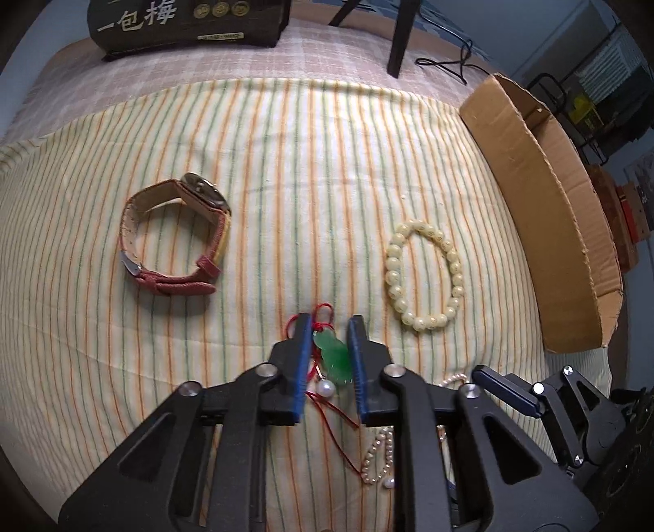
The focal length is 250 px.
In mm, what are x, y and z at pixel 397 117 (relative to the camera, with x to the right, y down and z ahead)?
(56, -113, 173)

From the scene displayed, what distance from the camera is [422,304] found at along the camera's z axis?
0.134 m

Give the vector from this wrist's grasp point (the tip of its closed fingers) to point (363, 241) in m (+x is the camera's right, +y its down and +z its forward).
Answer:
(0.019, -0.044, 0.005)

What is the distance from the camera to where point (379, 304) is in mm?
128

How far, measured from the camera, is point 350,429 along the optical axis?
0.351 ft

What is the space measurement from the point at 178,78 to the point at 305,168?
5.80 inches

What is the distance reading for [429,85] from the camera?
0.710 ft

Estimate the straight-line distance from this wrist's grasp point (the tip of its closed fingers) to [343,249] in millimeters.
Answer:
41

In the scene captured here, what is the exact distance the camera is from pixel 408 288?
0.134 metres

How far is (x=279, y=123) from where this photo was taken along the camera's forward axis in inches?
5.72

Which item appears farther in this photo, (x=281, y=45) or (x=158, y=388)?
(x=281, y=45)

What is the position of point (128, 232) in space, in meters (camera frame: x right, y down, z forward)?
(-0.099, -0.013, 0.096)

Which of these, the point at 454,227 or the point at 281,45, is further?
the point at 281,45

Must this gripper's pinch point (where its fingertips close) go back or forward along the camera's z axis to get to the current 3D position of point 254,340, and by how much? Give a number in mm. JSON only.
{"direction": "back", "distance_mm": 21}

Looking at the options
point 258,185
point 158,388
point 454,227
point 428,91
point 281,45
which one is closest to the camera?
point 158,388

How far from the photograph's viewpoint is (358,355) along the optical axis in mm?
89

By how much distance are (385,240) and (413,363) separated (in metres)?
0.071

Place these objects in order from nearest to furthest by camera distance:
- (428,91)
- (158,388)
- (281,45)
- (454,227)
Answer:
(158,388) < (454,227) < (281,45) < (428,91)

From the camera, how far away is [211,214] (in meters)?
0.107

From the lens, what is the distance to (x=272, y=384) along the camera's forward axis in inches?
2.88

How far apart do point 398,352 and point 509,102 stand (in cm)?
21.1

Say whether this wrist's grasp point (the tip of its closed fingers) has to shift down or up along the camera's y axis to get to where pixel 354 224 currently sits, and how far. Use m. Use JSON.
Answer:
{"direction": "up", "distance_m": 0.053}

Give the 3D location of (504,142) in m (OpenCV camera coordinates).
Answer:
(0.149, -0.098, 0.158)

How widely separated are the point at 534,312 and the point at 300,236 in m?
0.201

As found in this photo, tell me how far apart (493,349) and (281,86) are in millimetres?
243

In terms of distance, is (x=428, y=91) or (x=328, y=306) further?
(x=428, y=91)

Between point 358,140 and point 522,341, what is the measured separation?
198mm
